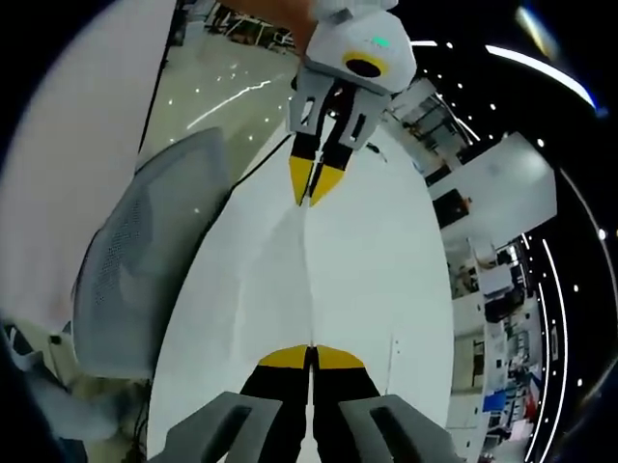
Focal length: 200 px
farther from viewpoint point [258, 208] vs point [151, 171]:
point [258, 208]
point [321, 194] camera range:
182 millimetres
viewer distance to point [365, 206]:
727 millimetres
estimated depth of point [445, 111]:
3990 millimetres
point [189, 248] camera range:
351 millimetres
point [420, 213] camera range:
1083 millimetres
